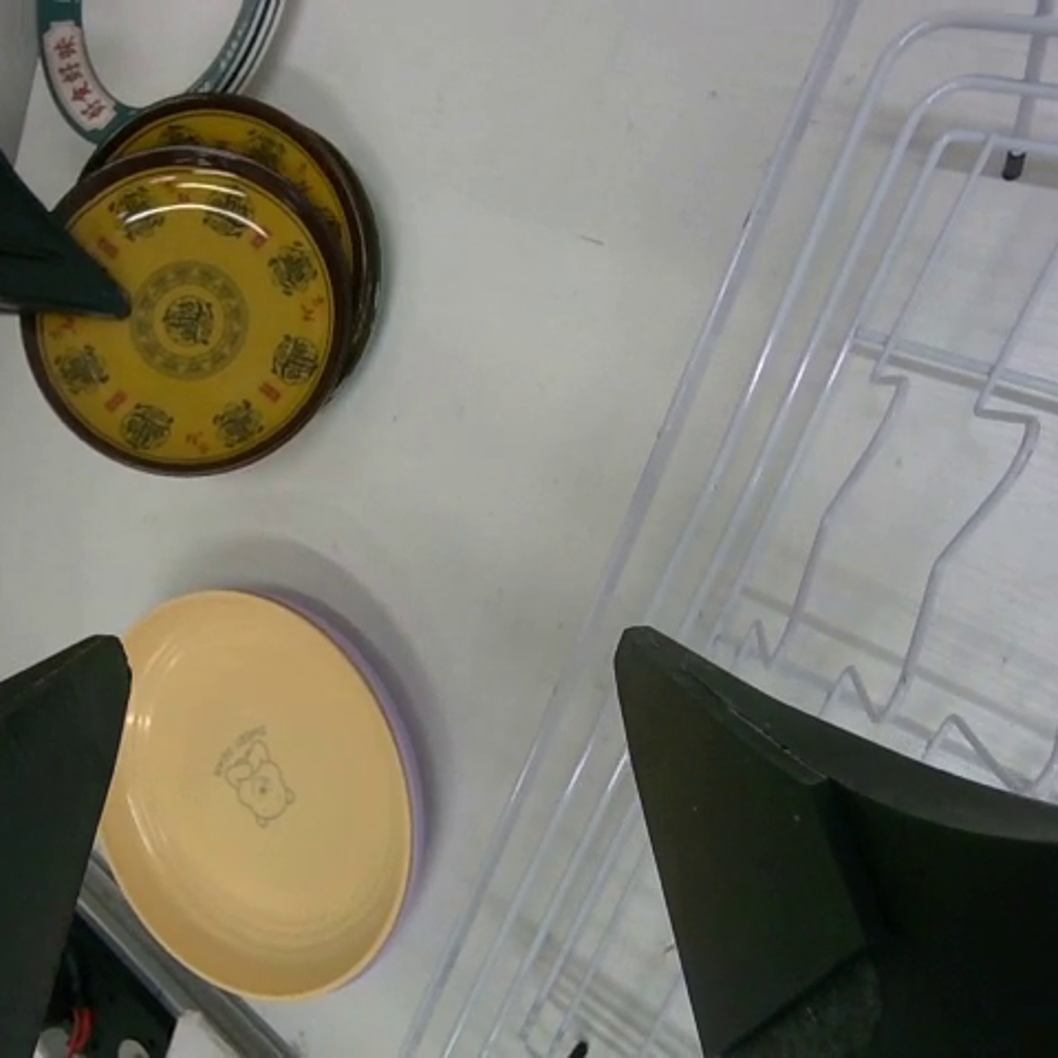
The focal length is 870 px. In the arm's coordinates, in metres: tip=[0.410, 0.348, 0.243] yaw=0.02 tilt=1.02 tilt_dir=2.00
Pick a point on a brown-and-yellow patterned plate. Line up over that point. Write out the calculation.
Brown-and-yellow patterned plate: pixel (223, 362)
Spot straight below the gripper: (702, 595)
Error right in the image ~ -0.208 m
Error up in the image ~ 0.109 m
Image right, in the arm's axes = (cos(yaw), sin(yaw)) = (cos(0.02), sin(0.02)) = (1.000, 0.020)
Image up, in the arm's axes = (-sin(yaw), cos(yaw)) = (-0.020, 1.000)
Move = error right * image right + error up * image up = -0.208 * (1.000, 0.020) + 0.109 * (-0.020, 1.000) = (-0.210, 0.105) m
New position = tip + move = (0.410, 0.348) + (-0.210, 0.105) = (0.200, 0.453) m
Length of the move = sqrt((-0.210)**2 + 0.105**2) = 0.235 m
Lined up before moving (within 0.02 m)? 0.235 >= 0.02, so no
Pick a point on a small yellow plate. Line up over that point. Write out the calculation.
Small yellow plate: pixel (256, 816)
Spot straight below the gripper: (702, 595)
Error right in the image ~ -0.221 m
Error up in the image ~ -0.114 m
Image right, in the arm's axes = (cos(yaw), sin(yaw)) = (cos(0.02), sin(0.02)) = (1.000, 0.020)
Image up, in the arm's axes = (-sin(yaw), cos(yaw)) = (-0.020, 1.000)
Move = error right * image right + error up * image up = -0.221 * (1.000, 0.020) + (-0.114) * (-0.020, 1.000) = (-0.219, -0.118) m
New position = tip + move = (0.410, 0.348) + (-0.219, -0.118) = (0.191, 0.230) m
Length of the move = sqrt((-0.219)**2 + (-0.118)**2) = 0.249 m
Lined up before moving (within 0.02 m)? 0.249 >= 0.02, so no
